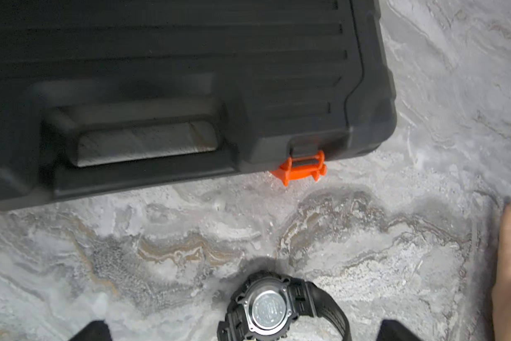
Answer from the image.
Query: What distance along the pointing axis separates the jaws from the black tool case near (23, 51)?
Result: 3.9 in.
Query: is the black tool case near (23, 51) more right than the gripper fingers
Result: No.
